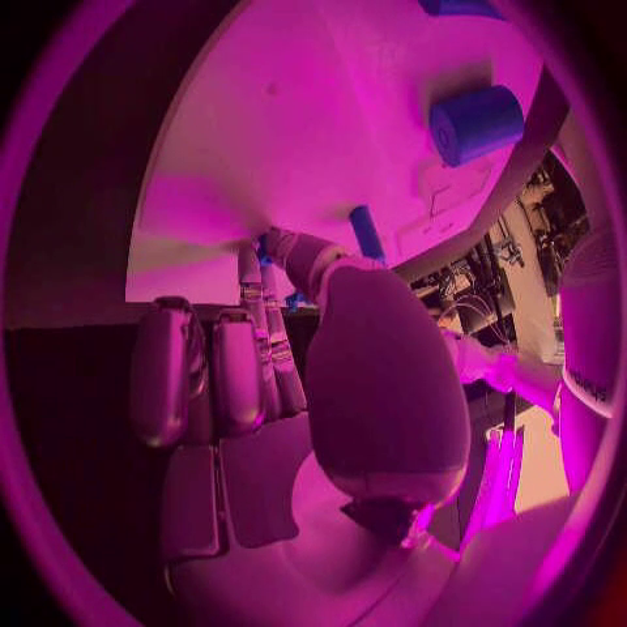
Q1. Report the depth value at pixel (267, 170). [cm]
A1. 7.8cm.

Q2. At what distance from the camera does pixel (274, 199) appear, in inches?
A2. 3.9in.

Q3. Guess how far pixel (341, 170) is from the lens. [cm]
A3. 9.5cm.

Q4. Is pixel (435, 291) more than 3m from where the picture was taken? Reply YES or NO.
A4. NO.

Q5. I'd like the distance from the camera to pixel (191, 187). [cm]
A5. 6.6cm.

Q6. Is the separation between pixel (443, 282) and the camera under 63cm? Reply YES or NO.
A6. NO.

